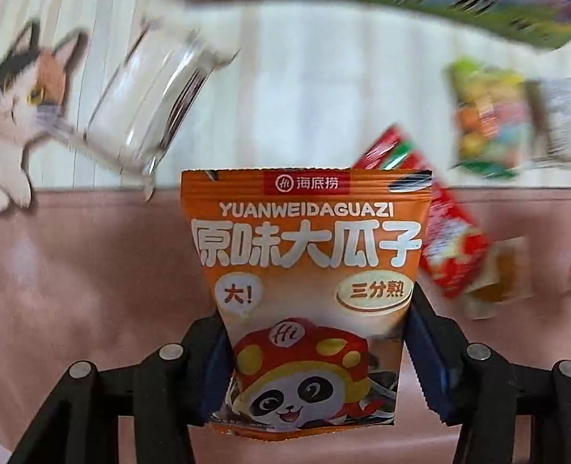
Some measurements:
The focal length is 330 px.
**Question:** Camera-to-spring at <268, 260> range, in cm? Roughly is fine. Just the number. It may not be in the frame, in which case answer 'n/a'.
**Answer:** n/a

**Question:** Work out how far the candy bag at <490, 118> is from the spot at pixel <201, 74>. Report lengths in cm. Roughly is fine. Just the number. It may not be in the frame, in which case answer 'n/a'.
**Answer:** 19

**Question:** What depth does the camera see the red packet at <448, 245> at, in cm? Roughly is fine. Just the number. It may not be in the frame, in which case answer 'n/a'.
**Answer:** 19

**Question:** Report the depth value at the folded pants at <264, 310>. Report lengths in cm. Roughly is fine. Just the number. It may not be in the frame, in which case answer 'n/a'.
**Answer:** n/a

